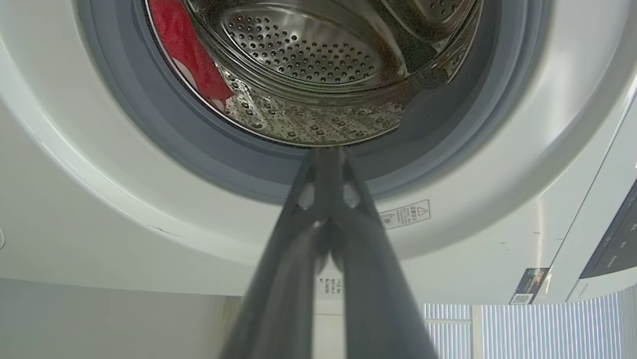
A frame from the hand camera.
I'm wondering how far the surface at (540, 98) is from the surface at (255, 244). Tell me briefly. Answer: Somewhere around 314 millimetres.
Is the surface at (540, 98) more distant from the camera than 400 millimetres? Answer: nope
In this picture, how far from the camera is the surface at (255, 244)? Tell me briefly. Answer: Looks like 437 millimetres.
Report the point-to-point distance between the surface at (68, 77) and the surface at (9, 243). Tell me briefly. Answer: About 243 millimetres apart.
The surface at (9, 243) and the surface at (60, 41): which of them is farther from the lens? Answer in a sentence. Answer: The more distant is the surface at (9, 243).
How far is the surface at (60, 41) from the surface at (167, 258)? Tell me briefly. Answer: Estimated: 242 millimetres.
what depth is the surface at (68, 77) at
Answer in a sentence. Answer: The surface at (68, 77) sits about 329 millimetres away.
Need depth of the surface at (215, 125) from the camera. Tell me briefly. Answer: About 412 millimetres from the camera.
